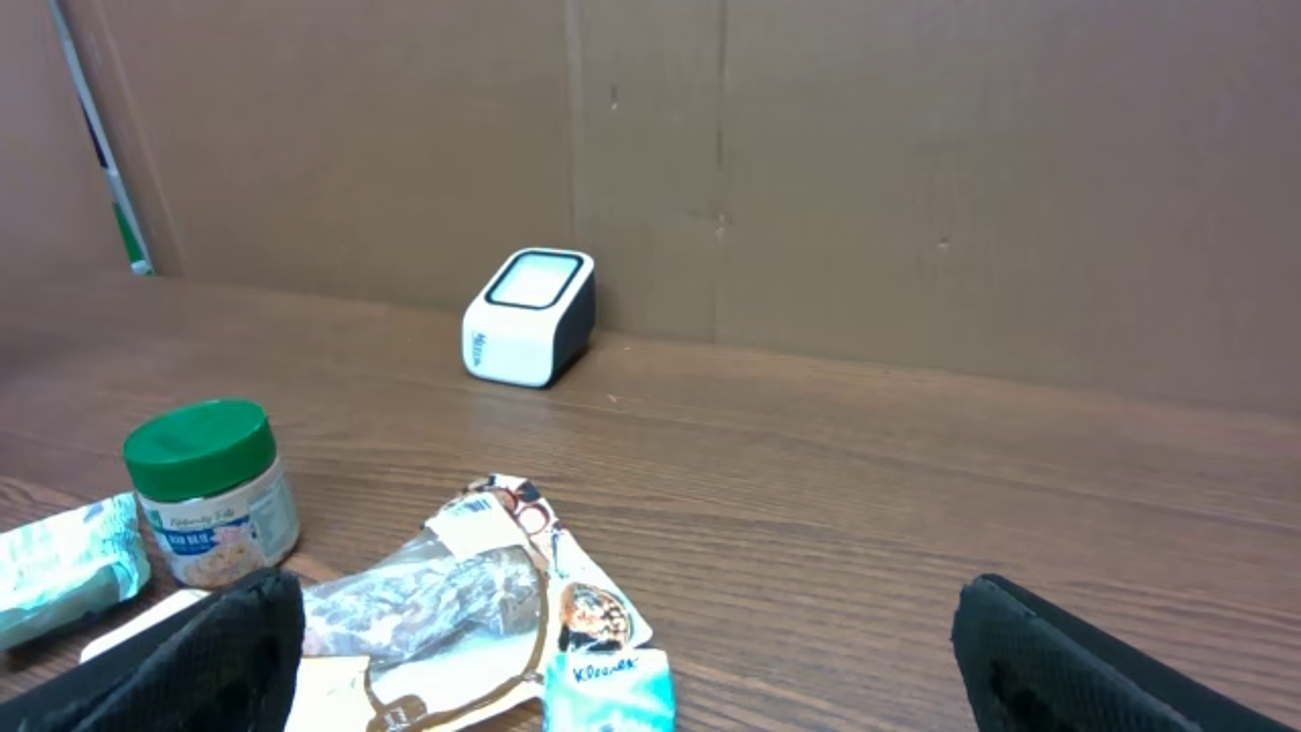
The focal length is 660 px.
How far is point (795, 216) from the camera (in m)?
0.58
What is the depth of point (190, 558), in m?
0.34
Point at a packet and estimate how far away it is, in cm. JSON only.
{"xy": [74, 562], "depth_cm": 33.3}
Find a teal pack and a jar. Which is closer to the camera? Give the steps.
Teal pack: pixel (606, 688), depth ≈ 26.6 cm
Jar: pixel (206, 468), depth ≈ 32.8 cm
Compare the depths: 26.6 < 32.8
Closer to the camera: teal pack
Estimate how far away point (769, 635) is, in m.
0.33
